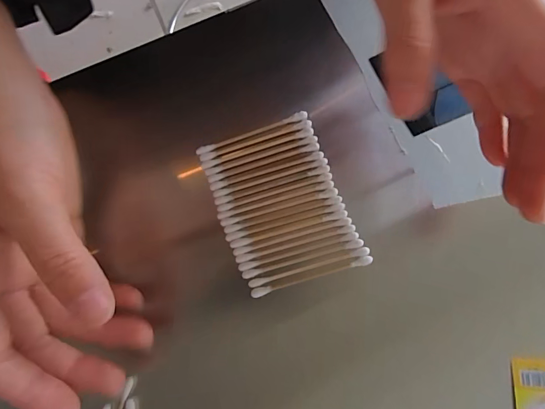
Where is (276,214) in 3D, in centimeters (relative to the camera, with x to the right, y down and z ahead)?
(0.3, 0.6, 22.0)

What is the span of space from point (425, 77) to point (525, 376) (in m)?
0.171

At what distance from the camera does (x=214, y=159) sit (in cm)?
22.6

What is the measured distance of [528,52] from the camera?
14.3cm

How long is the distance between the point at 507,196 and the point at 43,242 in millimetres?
205

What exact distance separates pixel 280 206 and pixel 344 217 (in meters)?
0.039

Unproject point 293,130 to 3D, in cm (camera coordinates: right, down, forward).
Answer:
(1.3, -4.6, 23.0)

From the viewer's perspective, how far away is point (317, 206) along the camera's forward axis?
0.220 m

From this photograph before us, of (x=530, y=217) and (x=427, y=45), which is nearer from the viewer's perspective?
(x=427, y=45)

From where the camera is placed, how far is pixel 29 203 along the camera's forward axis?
136 mm

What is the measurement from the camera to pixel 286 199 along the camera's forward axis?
0.222 m

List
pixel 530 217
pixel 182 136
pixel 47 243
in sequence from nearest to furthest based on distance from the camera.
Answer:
pixel 47 243 < pixel 530 217 < pixel 182 136

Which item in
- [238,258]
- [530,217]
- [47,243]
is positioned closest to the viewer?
[47,243]

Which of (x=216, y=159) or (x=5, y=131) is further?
(x=216, y=159)

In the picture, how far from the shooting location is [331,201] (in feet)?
0.720

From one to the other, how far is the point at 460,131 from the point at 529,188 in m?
0.074

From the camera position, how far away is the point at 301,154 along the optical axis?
0.228m

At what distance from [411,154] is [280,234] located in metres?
0.096

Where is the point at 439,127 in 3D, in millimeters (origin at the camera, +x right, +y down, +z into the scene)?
(104, -48, 230)

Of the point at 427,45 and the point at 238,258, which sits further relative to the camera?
the point at 238,258

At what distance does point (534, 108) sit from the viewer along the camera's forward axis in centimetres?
15.6

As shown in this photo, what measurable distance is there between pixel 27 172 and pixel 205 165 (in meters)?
0.102

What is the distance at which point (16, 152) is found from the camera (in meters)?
0.139
